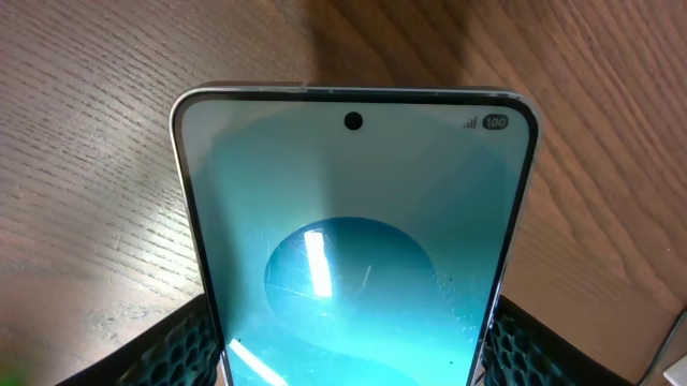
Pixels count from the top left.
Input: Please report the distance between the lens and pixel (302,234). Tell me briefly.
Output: 7.7 centimetres.
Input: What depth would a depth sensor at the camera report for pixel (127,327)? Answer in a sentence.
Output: That's 22.8 centimetres.
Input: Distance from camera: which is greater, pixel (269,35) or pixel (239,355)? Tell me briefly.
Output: Looks like pixel (269,35).
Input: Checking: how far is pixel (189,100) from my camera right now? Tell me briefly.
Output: Somewhere near 6.6 centimetres.
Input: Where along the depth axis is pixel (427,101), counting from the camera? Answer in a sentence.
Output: I'd estimate 6.4 centimetres.
